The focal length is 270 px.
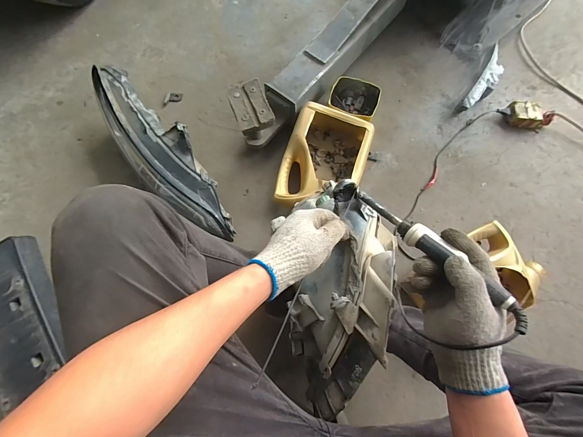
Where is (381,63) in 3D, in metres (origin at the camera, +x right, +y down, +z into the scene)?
(0.304, -0.524, 0.919)

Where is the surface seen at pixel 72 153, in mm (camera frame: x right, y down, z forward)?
(-623, -186, 776)

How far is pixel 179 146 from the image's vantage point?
0.63m

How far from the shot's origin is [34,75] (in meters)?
0.84

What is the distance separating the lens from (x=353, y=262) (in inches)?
15.35

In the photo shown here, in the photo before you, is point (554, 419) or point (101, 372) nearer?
point (101, 372)

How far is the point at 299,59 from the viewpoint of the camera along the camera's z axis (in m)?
0.75

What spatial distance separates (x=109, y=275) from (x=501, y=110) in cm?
107.7

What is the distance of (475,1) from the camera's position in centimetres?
87.2

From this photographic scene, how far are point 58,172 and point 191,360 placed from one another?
0.80 metres

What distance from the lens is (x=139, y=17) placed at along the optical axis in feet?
3.01

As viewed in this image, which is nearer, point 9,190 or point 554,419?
point 554,419

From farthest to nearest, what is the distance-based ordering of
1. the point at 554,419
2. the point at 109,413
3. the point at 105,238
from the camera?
the point at 554,419, the point at 105,238, the point at 109,413

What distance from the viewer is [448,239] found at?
1.030 feet

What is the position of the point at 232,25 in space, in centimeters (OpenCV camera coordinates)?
(-20.6, -67.1, 94.5)

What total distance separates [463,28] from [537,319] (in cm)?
91.5

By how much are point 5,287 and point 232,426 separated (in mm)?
685

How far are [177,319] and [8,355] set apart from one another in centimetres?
66.8

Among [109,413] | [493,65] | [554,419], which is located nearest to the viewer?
[109,413]

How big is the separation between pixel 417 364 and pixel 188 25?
1.15 m

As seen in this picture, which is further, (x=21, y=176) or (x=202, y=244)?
(x=21, y=176)

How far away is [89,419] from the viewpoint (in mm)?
190

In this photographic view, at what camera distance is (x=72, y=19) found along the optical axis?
3.026 ft
